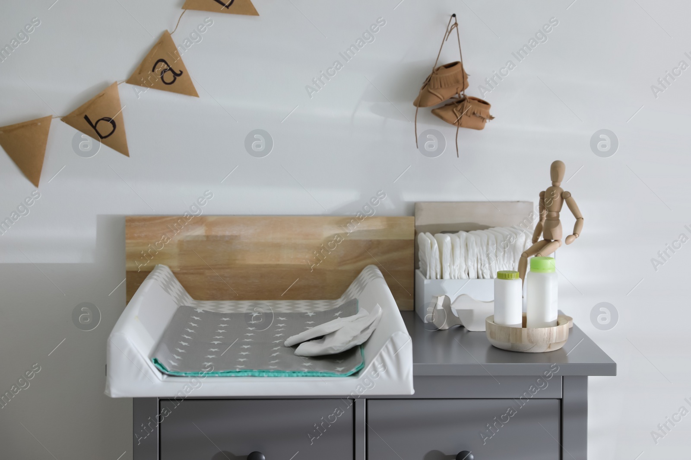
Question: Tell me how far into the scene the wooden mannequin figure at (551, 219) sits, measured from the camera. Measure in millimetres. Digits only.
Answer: 1506

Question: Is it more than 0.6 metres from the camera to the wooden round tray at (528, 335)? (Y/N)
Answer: Y.

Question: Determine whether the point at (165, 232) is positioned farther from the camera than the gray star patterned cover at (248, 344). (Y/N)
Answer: Y.

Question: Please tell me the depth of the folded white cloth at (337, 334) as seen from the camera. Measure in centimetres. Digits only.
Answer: 136.0

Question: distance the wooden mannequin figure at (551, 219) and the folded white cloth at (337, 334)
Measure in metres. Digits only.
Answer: 0.488

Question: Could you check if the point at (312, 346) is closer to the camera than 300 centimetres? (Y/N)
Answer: Y.

